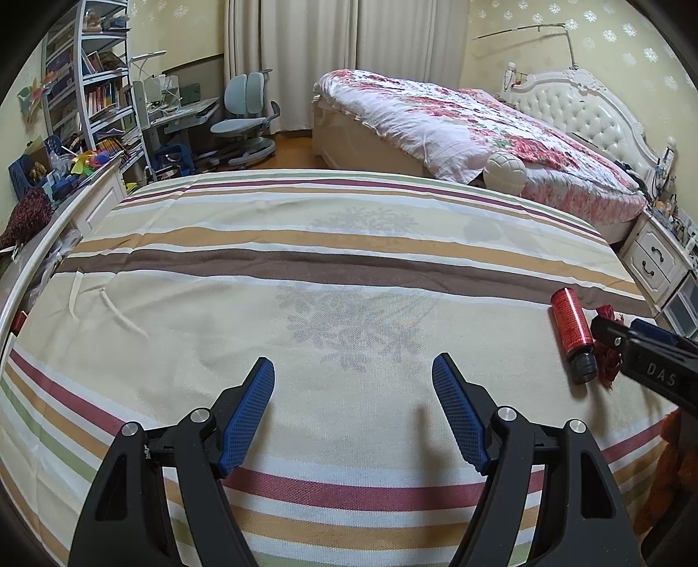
the spot at column 408, row 222 depth estimate - 23 centimeters
sensor-to-spot at column 495, row 387 distance - 13 centimeters
the spot at column 486, row 231 depth estimate - 23 centimeters
closer: the spot at column 260, row 297 or the spot at column 362, row 139 - the spot at column 260, row 297
lens-to-spot at column 346, row 356 distance - 14 centimeters
the spot at column 162, row 337 range from camera - 14 centimeters
straight-line distance the spot at column 362, row 139 to the spot at column 260, row 297 - 99 centimeters
